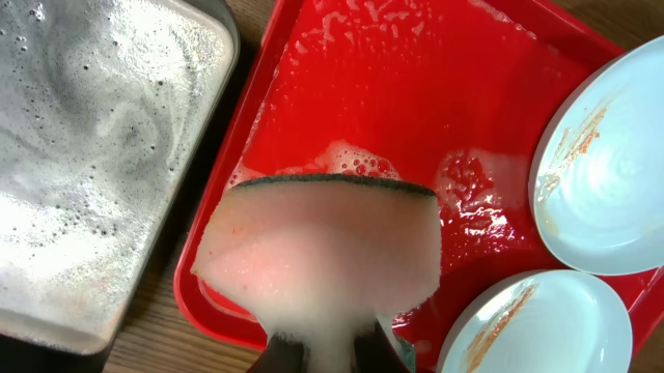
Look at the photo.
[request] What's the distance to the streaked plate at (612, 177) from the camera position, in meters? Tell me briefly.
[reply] The streaked plate at (612, 177) is at a depth of 0.258 meters.
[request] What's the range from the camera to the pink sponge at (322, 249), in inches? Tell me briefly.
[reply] The distance from the camera to the pink sponge at (322, 249) is 3.0 inches.
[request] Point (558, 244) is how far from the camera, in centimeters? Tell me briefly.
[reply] From the viewpoint of this photo, point (558, 244) is 25.9 centimeters away.
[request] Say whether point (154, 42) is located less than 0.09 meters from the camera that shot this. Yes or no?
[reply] No.
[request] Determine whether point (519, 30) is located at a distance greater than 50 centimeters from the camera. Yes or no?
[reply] No.
